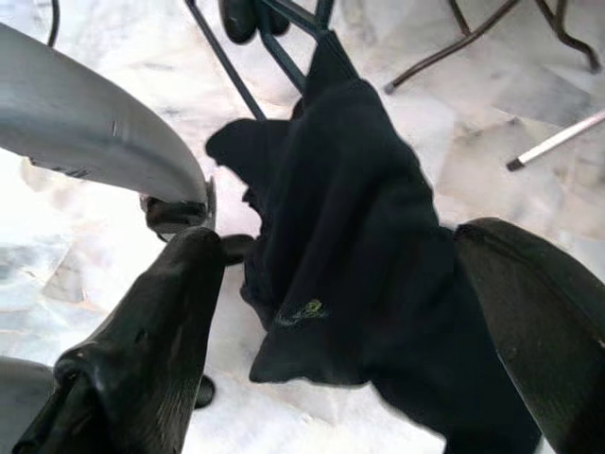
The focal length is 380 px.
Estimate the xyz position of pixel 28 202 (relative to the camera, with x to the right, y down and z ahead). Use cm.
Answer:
(-66.2, -4.7, 90.8)

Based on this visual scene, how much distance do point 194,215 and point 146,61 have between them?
0.806 meters

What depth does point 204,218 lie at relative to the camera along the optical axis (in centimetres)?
50.9

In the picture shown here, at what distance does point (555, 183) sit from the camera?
961 mm

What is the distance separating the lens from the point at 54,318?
81.1 centimetres

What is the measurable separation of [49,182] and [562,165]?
1299 mm

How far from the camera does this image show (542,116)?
1.032m

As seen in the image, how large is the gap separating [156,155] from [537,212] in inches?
35.88

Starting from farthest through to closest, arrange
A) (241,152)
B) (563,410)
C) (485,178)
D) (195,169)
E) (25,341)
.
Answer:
1. (485,178)
2. (25,341)
3. (195,169)
4. (241,152)
5. (563,410)

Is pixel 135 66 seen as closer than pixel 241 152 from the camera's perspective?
No

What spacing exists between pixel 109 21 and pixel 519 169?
1.241m

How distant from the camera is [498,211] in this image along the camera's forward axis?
36.65 inches

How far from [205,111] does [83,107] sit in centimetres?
73.6

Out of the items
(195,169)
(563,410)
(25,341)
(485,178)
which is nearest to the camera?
(563,410)

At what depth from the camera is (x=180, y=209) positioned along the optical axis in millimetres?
470

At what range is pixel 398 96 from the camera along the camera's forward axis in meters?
1.052

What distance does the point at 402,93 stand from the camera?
41.60 inches

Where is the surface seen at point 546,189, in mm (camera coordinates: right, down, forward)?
(615, -83, 954)

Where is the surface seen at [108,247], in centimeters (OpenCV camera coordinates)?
(-45.0, 5.7, 87.2)

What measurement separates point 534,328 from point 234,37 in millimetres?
215

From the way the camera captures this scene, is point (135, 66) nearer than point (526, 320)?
No

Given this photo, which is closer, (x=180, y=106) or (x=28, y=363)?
(x=28, y=363)

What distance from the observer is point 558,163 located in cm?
98.2
